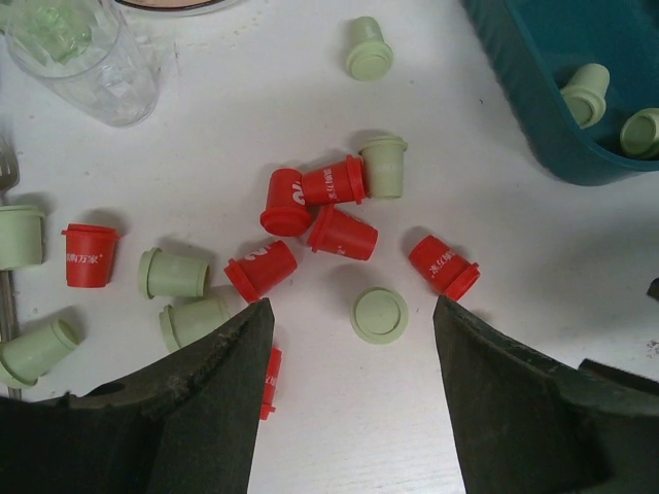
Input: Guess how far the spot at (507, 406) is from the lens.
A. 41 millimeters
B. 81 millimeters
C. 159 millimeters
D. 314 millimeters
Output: B
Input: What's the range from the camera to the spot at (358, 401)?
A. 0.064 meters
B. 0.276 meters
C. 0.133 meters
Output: B
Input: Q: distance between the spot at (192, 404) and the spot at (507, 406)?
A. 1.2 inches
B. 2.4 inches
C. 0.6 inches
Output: B
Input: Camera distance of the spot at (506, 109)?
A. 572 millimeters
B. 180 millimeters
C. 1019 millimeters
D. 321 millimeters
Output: D
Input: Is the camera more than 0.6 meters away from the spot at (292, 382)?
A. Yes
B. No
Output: B
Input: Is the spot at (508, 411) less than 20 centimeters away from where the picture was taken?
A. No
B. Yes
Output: B
